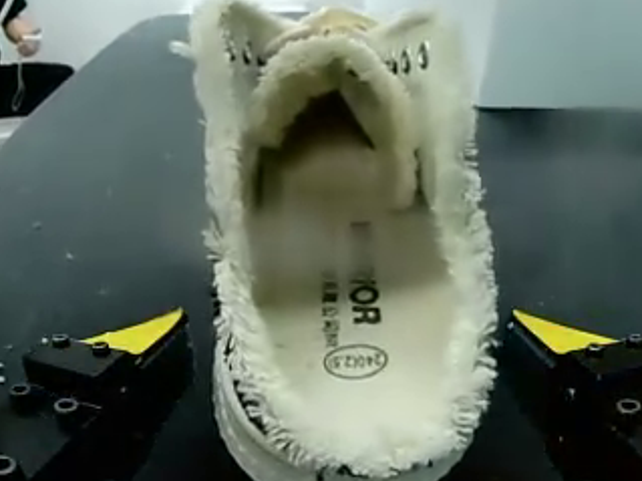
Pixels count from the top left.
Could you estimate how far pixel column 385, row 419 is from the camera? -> 8.9 centimeters
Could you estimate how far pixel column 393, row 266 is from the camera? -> 13.8 centimeters
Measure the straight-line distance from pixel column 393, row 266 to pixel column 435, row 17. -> 8.3 centimeters
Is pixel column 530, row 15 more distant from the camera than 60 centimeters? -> no
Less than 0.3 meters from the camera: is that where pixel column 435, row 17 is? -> yes
